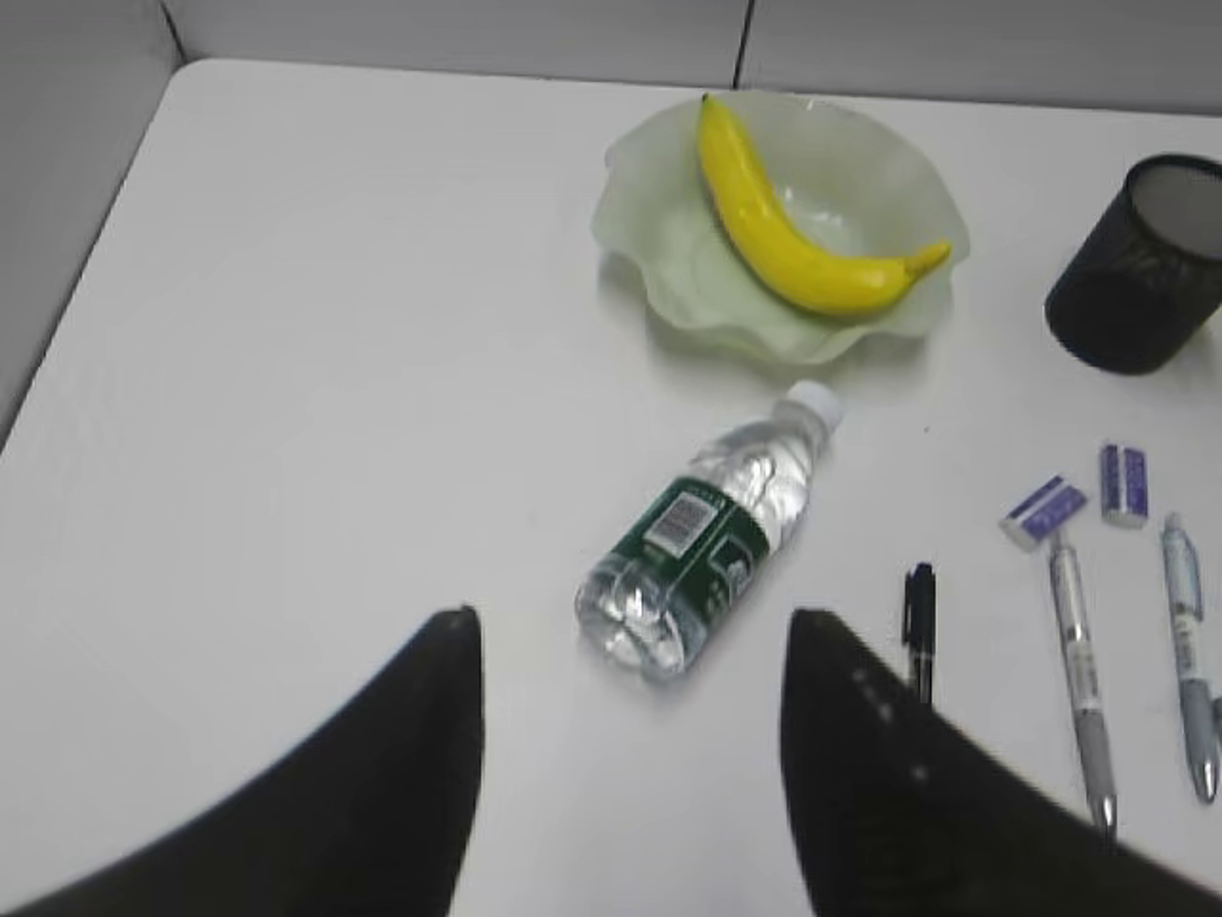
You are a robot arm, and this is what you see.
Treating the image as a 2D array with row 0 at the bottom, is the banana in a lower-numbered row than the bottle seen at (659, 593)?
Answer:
no
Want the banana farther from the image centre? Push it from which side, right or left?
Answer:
left
